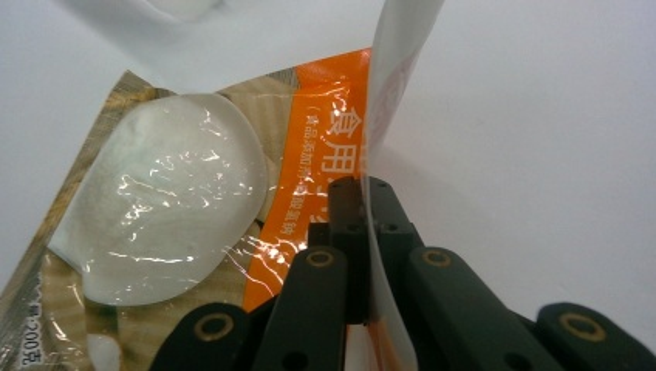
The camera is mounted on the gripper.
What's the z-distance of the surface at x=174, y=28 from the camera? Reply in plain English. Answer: Depth: 200 mm.
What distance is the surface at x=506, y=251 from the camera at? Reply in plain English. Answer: Roughly 147 mm.
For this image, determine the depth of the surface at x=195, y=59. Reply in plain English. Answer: 191 mm from the camera.
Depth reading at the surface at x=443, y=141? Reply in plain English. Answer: It's roughly 167 mm from the lens.
